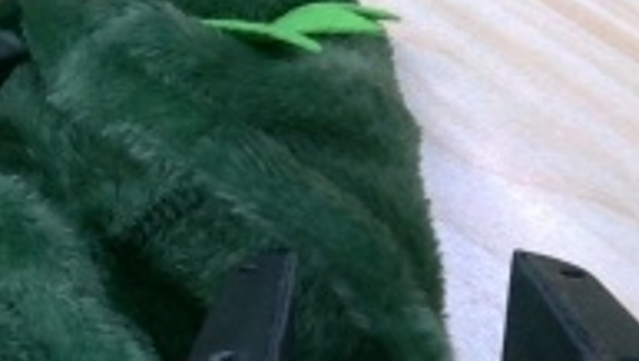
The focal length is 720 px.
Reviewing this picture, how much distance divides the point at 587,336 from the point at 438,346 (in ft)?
0.099

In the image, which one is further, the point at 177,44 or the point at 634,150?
the point at 634,150

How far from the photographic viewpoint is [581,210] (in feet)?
0.472

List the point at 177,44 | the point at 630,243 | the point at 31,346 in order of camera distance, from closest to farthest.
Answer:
the point at 31,346 → the point at 177,44 → the point at 630,243

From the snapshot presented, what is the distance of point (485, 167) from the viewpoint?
15.2 centimetres

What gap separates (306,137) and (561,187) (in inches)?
2.34

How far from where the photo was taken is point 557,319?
0.081 m

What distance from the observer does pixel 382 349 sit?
103mm

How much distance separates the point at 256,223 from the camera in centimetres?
9.7

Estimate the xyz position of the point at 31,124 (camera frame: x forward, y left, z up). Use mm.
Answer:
(135, 53, 10)

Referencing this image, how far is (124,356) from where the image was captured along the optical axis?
0.284ft

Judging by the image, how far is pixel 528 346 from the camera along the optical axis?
0.295 ft

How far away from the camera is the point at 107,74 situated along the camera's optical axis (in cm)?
11.7

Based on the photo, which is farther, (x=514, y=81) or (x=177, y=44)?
(x=514, y=81)

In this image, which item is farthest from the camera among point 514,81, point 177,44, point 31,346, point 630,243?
point 514,81

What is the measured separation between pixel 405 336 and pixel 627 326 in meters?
0.034

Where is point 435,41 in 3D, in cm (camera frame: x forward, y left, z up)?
(17.1, -2.7, 3.2)

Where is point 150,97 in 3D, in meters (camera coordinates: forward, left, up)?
(0.116, 0.027, 0.013)

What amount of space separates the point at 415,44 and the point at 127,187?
0.276 ft

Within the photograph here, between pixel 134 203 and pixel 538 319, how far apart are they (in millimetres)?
63

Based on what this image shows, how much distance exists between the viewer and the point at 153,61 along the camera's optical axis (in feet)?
0.383
